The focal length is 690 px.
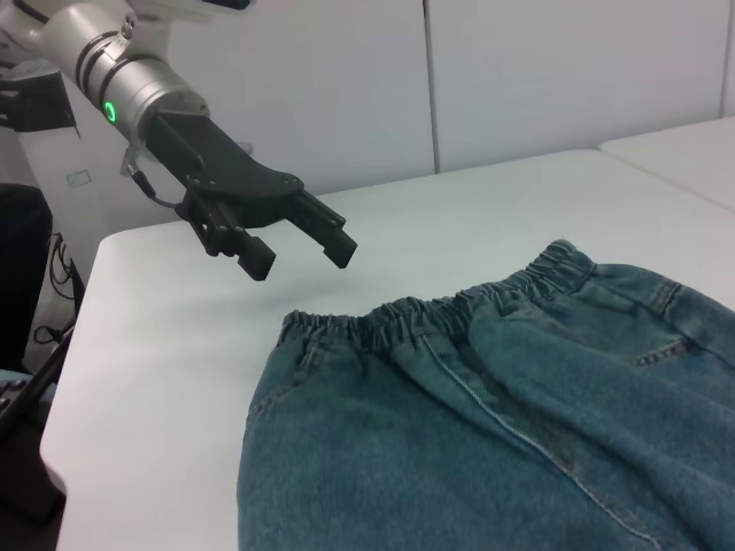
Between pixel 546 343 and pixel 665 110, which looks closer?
pixel 546 343

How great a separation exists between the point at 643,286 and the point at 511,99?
424 millimetres

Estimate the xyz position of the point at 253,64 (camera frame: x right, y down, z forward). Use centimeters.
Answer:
(-13.1, -22.9, 75.4)

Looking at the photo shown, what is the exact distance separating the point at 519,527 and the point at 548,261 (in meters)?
0.23

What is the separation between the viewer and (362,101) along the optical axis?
0.80 metres

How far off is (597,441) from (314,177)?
539 mm

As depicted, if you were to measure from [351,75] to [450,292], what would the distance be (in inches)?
13.33

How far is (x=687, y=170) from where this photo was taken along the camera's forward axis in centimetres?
74.5

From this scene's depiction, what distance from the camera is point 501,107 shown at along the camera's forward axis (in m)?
0.84

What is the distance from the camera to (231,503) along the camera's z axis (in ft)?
1.22

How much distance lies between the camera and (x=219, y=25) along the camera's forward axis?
28.65 inches

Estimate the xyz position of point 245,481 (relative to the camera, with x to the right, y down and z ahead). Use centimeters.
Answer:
(-6.8, 10.8, 37.0)

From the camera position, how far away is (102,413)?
46.1cm

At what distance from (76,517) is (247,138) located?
502mm

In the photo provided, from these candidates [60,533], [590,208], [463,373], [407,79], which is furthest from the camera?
[407,79]

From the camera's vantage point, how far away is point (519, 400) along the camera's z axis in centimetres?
40.1

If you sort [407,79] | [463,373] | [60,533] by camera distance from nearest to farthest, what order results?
[60,533]
[463,373]
[407,79]

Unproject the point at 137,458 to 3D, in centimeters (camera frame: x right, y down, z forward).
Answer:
(-14.0, 10.7, 41.4)

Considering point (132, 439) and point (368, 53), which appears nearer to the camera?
point (132, 439)

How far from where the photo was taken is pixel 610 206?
68.3 centimetres

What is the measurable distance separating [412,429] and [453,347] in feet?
0.25

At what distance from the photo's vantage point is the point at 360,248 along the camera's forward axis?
0.66 metres

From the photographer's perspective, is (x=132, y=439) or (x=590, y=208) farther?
(x=590, y=208)
